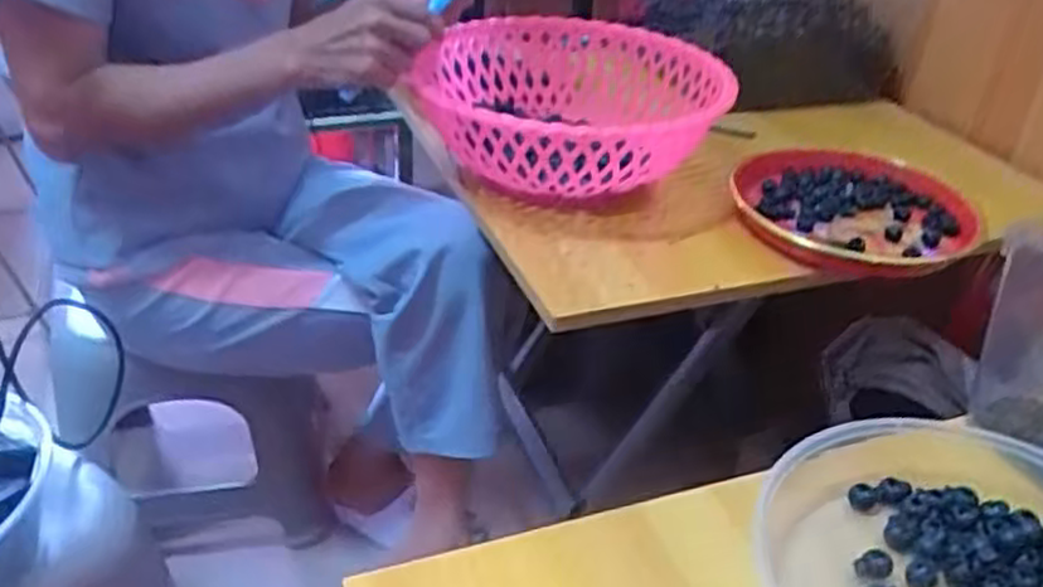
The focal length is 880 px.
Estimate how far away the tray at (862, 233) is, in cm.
81.4
